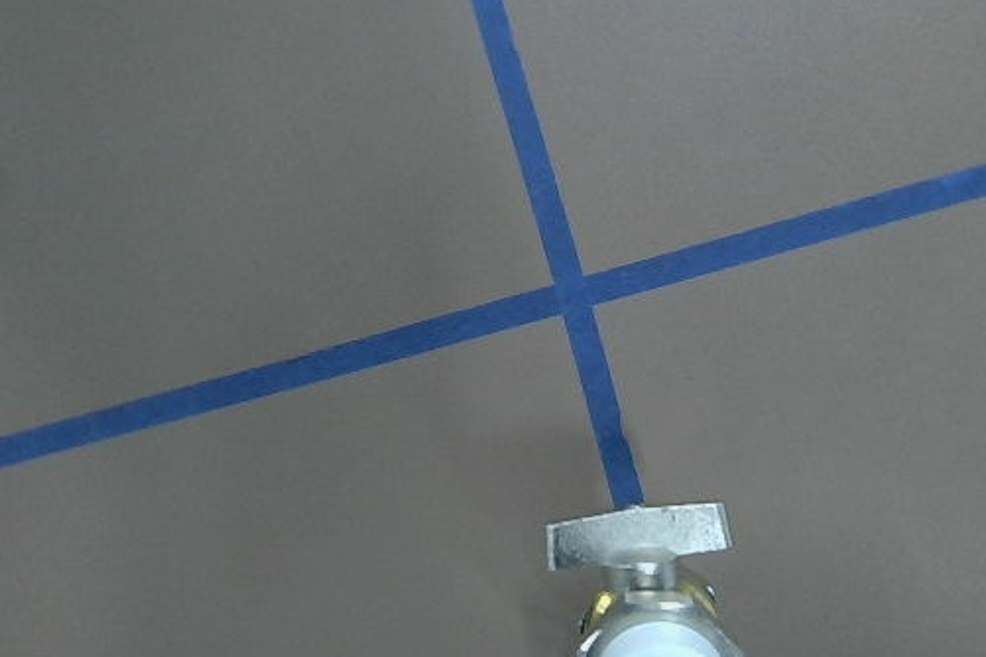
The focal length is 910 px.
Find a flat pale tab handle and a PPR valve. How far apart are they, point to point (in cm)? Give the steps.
Flat pale tab handle: at (636, 537), depth ≈ 23.8 cm
PPR valve: at (656, 650), depth ≈ 20.0 cm
Offset in the image plane ≈ 1.7 cm
Depth offset = 23.8 - 20.0 = 3.8 cm
Straight-line distance = sqrt(offset in the image plane^2 + depth offset^2) = sqrt(1.7^2 + 3.8^2) = 4.2 cm
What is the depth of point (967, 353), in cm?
28.8
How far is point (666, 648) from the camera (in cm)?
20.0
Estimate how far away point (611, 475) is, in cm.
29.5
